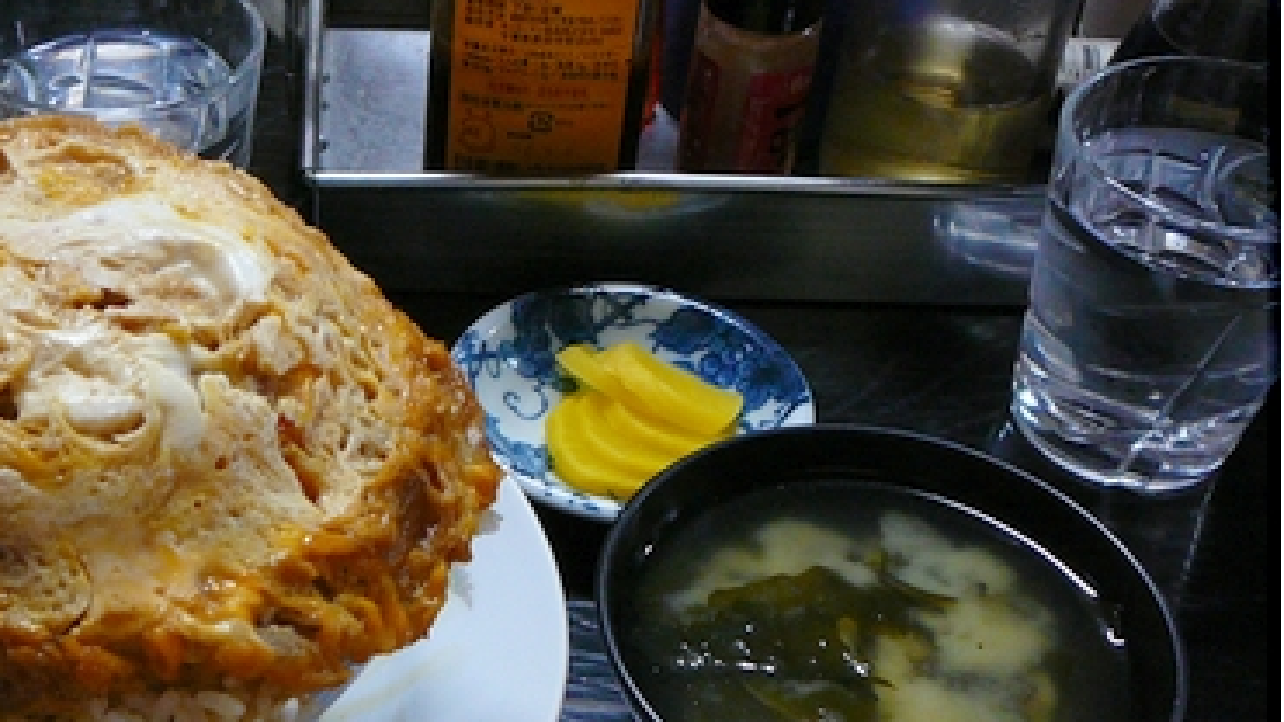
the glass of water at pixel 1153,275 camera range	59 centimetres.
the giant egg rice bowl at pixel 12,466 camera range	45 centimetres.
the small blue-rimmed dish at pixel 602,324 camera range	67 centimetres.
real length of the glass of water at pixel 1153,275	11 centimetres.
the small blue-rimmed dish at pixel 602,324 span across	9 centimetres.
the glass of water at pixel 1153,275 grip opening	6 centimetres.
